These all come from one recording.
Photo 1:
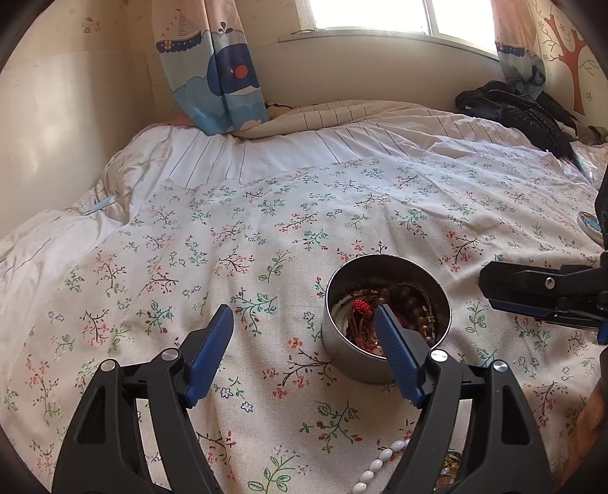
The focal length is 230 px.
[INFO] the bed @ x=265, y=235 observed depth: 30.4 centimeters.
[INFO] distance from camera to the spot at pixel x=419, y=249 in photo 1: 24.5 centimeters.
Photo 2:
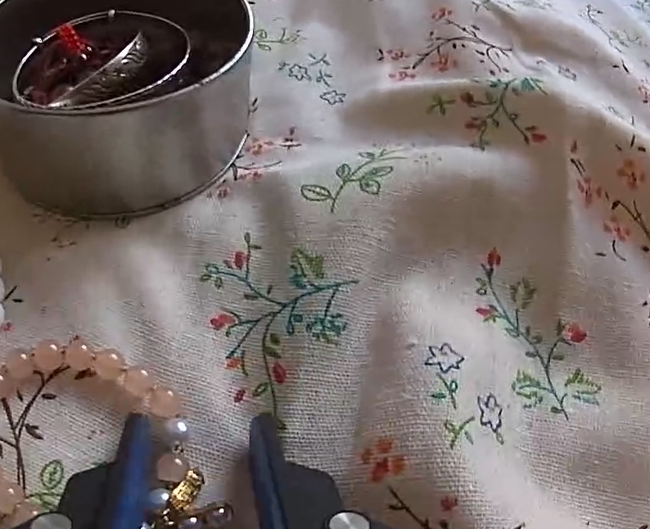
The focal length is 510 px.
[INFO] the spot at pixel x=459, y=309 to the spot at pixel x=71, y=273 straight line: 11.0 centimeters.
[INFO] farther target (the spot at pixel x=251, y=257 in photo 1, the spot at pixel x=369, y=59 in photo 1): The spot at pixel x=369, y=59 in photo 1.
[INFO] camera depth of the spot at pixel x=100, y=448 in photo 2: 10.0 centimeters.
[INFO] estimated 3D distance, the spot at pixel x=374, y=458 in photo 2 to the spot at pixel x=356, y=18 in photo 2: 19.2 centimeters.
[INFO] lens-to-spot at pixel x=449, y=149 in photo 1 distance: 48.1 centimeters.
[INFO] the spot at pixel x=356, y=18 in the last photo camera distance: 21.7 centimeters.
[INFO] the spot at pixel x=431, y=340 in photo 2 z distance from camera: 12.9 centimeters.
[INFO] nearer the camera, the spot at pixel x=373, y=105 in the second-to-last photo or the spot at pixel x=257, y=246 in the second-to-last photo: The spot at pixel x=257, y=246 in the second-to-last photo.
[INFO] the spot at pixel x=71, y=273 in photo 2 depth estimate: 13.2 centimeters.
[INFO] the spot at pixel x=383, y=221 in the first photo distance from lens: 28.3 centimeters.
